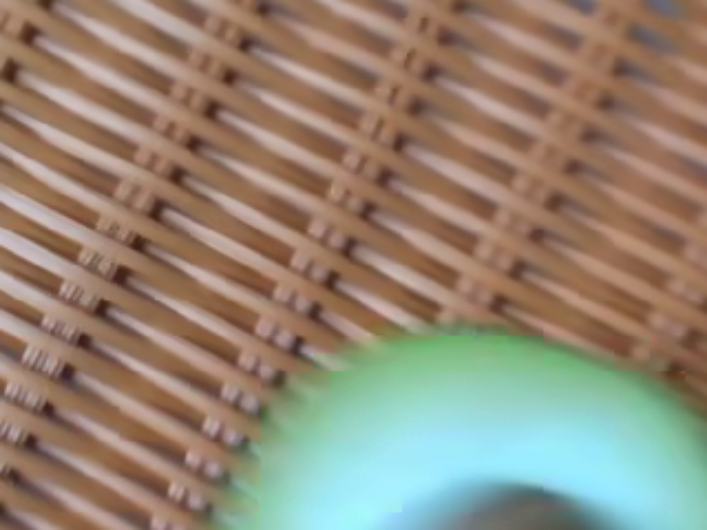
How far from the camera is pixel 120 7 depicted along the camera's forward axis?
206 millimetres

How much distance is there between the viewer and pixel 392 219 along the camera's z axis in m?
0.207

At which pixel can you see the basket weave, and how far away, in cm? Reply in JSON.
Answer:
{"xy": [138, 138], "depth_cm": 20.5}

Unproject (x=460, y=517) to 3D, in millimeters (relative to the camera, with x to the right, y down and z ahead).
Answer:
(13, 31, 161)

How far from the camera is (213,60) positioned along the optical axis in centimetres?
20.6

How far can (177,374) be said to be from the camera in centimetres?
20.5

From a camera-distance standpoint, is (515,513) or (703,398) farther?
(703,398)

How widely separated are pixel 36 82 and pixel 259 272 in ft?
0.144

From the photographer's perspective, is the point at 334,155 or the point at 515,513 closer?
the point at 515,513

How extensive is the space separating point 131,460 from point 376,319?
4.4cm

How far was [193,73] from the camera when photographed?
20.5 centimetres

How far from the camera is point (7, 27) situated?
205 mm

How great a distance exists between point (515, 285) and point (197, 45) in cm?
6.1

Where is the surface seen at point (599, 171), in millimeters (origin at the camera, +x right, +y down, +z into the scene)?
(38, -15, 207)

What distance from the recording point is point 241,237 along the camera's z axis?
0.206 m

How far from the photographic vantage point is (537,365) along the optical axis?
0.551 feet

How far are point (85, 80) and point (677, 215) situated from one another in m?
0.093
